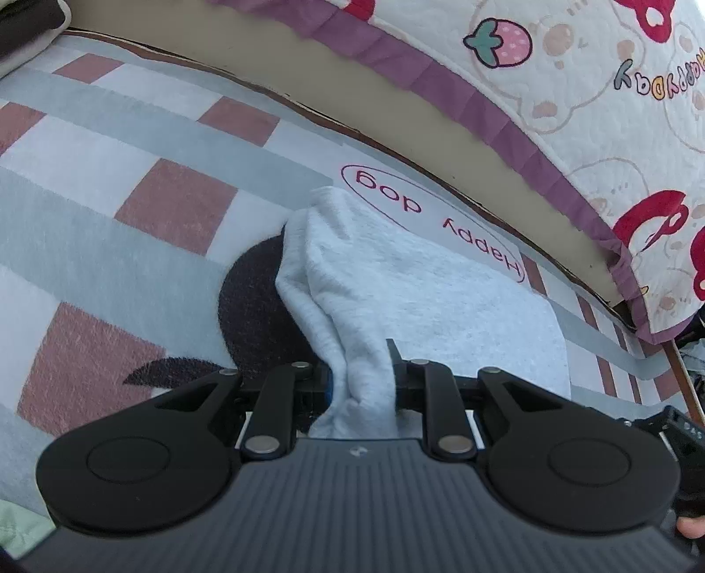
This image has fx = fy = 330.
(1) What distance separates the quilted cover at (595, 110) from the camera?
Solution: ~12.5 inches
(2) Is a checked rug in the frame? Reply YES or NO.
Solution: YES
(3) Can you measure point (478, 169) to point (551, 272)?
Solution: ~9.0 inches
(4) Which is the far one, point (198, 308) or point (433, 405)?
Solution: point (198, 308)
